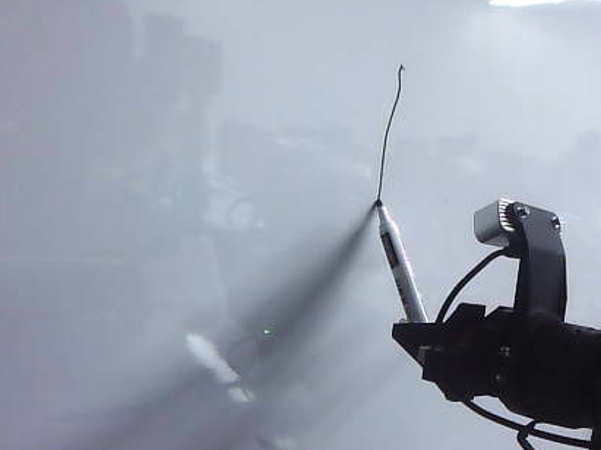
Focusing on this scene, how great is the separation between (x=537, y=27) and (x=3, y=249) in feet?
1.39

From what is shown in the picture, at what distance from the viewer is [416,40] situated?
468mm

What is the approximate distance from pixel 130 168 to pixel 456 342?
21.8cm

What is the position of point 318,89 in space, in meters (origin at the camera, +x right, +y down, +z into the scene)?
(0.012, -0.089, 0.437)

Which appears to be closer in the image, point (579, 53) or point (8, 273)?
point (8, 273)

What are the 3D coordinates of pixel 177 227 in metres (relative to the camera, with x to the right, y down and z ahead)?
(-0.074, 0.001, 0.416)

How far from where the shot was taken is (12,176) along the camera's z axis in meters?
0.36

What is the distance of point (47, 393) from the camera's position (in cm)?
41.3

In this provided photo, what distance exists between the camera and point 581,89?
0.58m

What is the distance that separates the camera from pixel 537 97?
552mm

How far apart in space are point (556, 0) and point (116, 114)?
0.37 meters

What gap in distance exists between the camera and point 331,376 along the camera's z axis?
507 millimetres

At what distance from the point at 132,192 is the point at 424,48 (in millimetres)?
230

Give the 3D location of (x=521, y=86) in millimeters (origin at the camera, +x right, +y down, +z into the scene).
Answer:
(184, -116, 539)

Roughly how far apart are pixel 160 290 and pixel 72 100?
12.6cm

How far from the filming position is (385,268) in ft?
1.67

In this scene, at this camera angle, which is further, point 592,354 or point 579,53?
point 579,53

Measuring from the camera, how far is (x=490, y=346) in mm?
388

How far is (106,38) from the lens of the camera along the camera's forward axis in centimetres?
36.5

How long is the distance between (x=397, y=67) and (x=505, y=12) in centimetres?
11.6
